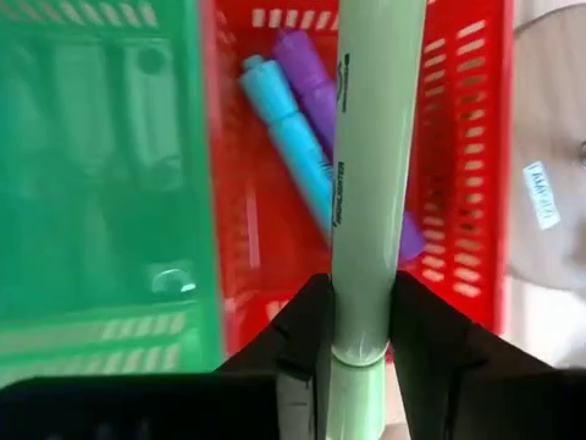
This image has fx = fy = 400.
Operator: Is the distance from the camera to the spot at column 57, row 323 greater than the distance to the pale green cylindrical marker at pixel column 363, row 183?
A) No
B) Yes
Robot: B
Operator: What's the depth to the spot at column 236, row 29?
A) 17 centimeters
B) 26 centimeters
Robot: A
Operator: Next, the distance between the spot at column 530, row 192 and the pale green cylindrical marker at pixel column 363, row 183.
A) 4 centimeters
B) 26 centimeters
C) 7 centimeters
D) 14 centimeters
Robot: D
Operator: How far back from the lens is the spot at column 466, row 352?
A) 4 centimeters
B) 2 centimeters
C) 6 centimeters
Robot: C
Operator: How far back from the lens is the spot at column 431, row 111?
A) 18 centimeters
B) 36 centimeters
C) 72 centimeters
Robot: A
